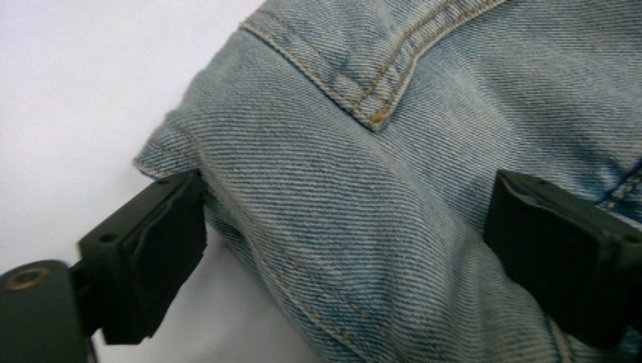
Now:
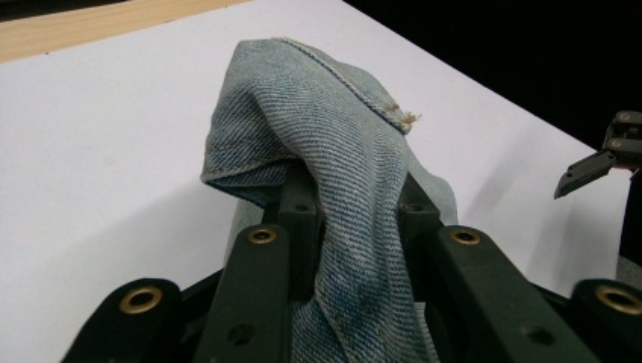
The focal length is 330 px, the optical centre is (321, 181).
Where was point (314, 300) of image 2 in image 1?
moved
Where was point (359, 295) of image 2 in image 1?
moved
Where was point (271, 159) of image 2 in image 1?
moved
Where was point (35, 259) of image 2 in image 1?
[101, 102]
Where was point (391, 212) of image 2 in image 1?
moved
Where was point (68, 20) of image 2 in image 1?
out of view
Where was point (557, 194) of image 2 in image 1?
out of view
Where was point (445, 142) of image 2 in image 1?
out of view
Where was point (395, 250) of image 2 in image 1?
moved
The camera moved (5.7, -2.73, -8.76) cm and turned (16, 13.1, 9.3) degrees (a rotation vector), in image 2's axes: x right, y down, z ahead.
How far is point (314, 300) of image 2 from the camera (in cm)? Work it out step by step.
Same point in image 1: it moved, so can't triangulate
Depth ≈ 8.2 cm
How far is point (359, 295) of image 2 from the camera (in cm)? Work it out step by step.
Same point in image 1: it moved, so can't triangulate
Depth ≈ 8.0 cm
